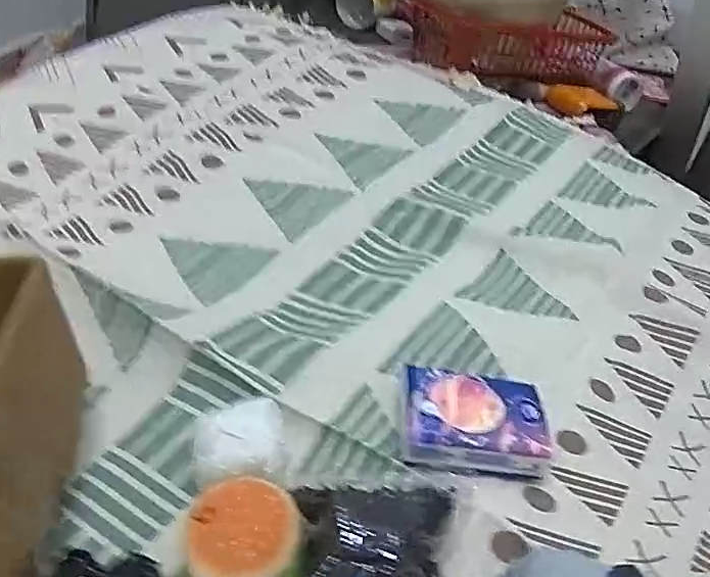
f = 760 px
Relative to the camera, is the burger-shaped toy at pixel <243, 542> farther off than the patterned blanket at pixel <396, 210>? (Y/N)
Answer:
N
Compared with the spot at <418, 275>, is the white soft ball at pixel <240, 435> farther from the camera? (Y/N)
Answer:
N
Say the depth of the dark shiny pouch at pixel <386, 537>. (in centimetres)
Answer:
29
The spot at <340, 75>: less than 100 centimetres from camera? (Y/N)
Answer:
Y
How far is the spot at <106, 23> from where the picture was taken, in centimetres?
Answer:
170
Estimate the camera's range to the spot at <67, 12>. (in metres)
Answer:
1.65
